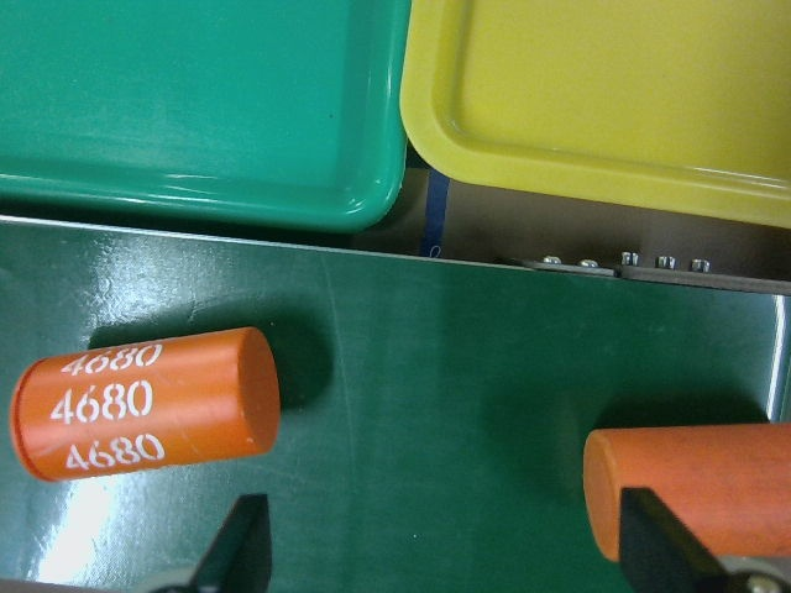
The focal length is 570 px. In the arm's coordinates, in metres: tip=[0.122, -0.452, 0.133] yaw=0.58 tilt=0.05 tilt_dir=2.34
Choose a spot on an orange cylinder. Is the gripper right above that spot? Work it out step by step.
Orange cylinder: at (193, 398)
Where the gripper would land: (430, 431)
Error right in the picture ~ -0.080 m
Error up in the picture ~ 0.024 m
Picture right, in the arm's axes = (cos(yaw), sin(yaw)) = (cos(0.58), sin(0.58)) = (0.836, 0.548)
Picture up, in the arm's axes = (-sin(yaw), cos(yaw)) = (-0.548, 0.836)
Move = error right * picture right + error up * picture up = -0.080 * (0.836, 0.548) + 0.024 * (-0.548, 0.836) = (-0.080, -0.024) m
New position = tip + move = (0.122, -0.452) + (-0.080, -0.024) = (0.042, -0.476) m
Length of the move = sqrt((-0.080)**2 + (-0.024)**2) = 0.084 m
Lined up (within 0.02 m)? 0.084 >= 0.02, so no
